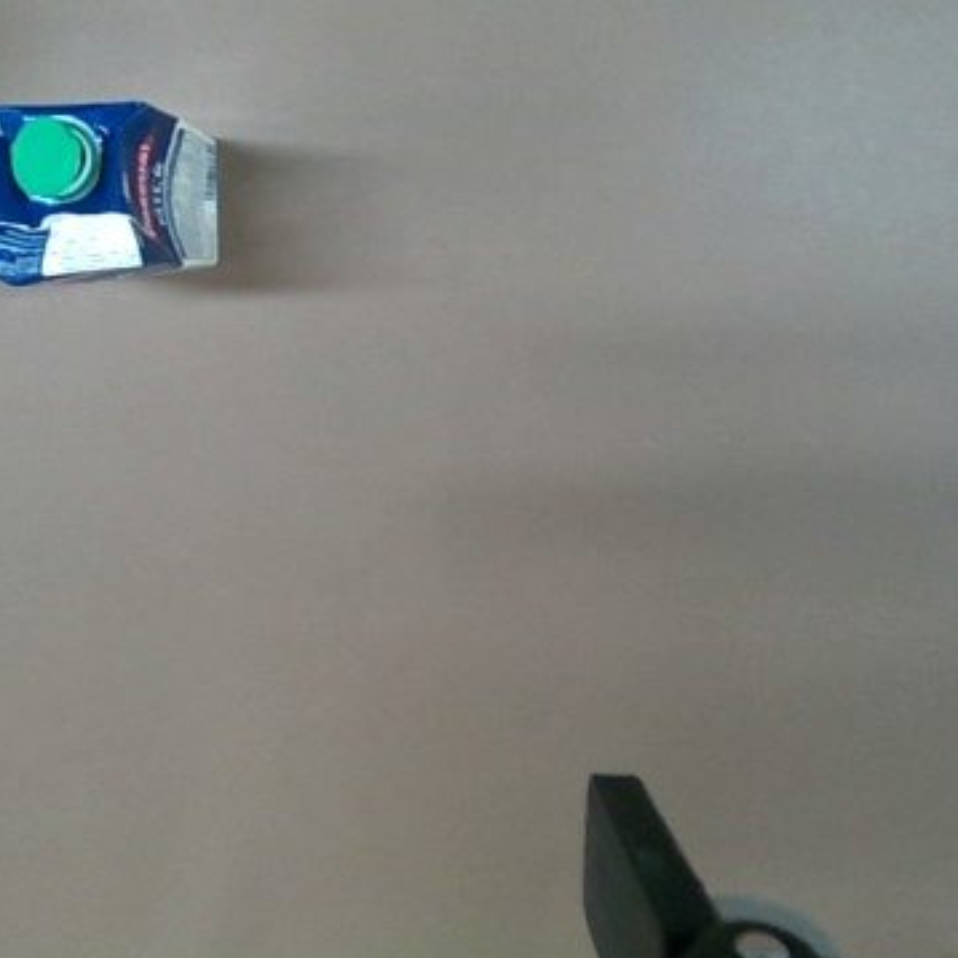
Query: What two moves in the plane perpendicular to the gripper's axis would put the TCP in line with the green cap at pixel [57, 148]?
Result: 10.1cm to the left, then 15.2cm up
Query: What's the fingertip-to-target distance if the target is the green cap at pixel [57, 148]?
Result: 30.3cm
